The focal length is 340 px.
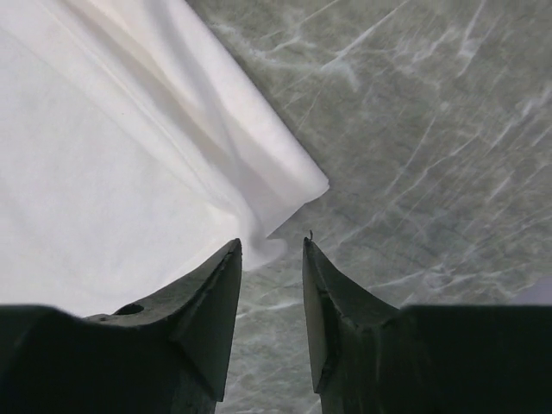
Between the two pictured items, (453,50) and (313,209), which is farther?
(313,209)

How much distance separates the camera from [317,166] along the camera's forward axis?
0.686 feet

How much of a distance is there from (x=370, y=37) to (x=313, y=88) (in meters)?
0.039

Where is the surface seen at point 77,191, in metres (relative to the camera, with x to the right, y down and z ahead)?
(-0.122, -0.009, 0.200)

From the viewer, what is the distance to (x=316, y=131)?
0.198m

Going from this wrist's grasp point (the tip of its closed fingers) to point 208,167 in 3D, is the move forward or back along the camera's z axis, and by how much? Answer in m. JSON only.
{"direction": "forward", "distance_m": 0.049}

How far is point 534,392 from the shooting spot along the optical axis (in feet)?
0.095

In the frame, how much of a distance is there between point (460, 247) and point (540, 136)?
0.297 feet

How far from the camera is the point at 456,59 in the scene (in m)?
0.186

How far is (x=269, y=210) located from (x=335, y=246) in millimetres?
57

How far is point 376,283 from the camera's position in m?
0.263

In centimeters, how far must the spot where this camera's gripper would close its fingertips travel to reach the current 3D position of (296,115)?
8.3

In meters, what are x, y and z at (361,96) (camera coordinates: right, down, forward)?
(0.045, -0.062, 0.191)

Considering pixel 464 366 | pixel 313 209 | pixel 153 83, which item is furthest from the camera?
pixel 313 209

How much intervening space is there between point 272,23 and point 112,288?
20.1 cm

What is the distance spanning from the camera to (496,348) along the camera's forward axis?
31 mm

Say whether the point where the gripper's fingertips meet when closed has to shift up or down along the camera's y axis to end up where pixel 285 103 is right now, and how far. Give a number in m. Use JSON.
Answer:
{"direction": "up", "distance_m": 0.075}

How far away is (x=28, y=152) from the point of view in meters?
0.186

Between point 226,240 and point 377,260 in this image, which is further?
point 377,260

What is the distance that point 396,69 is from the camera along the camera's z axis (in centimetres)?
18.6

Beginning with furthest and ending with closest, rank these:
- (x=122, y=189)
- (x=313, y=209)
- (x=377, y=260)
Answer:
(x=377, y=260)
(x=313, y=209)
(x=122, y=189)

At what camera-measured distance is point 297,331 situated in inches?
11.06

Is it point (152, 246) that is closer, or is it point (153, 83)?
point (153, 83)

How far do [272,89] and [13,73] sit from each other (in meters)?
0.130

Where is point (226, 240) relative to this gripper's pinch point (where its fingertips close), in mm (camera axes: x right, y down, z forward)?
(-33, 5, 80)

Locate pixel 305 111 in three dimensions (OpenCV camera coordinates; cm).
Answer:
(1.3, -5.3, 19.2)

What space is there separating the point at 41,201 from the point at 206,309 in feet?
0.558
